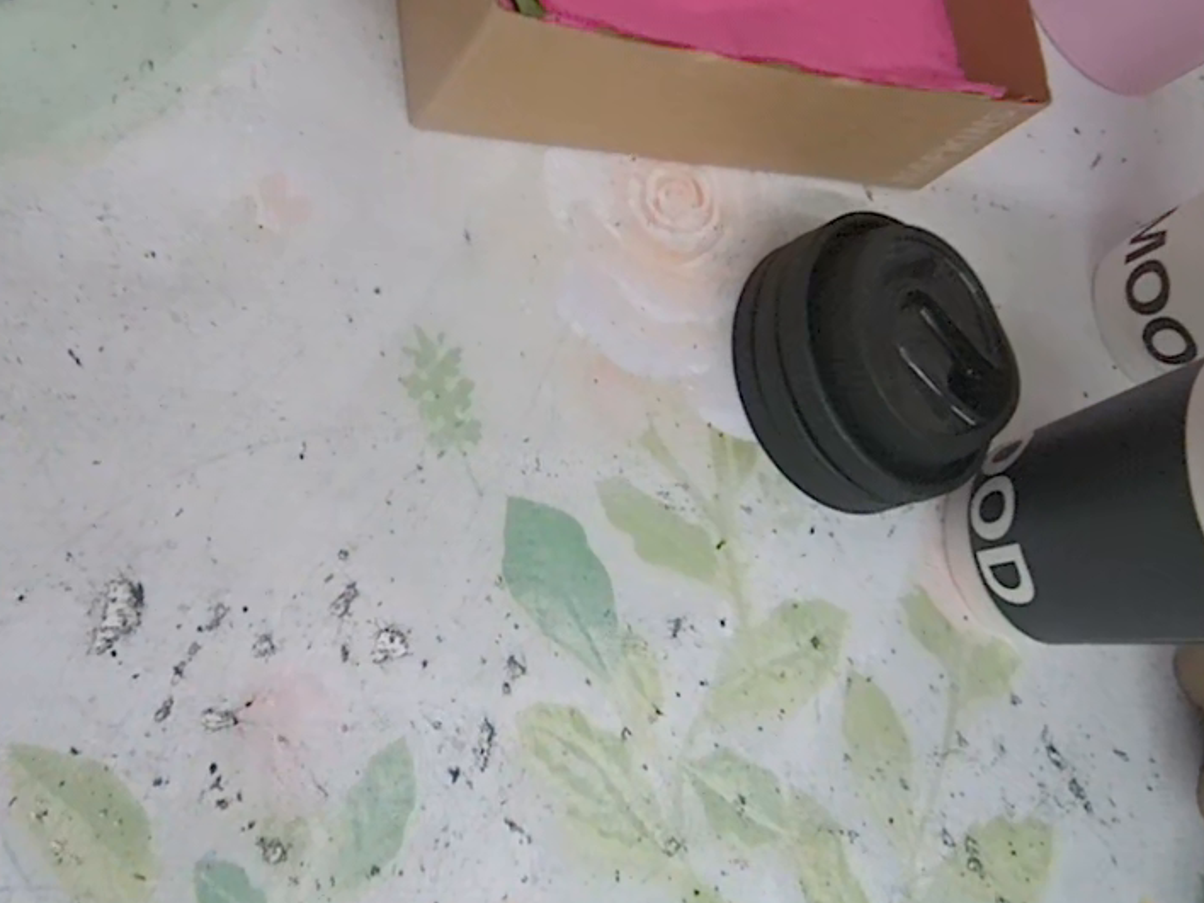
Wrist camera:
If you covered the left half of this photo with your hand, would most of the black lid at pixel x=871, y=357 still be visible?
Answer: yes
Should someone behind the camera, looking the same way, grab the black lid with their left or right hand to avoid reaching across their body?
Answer: right
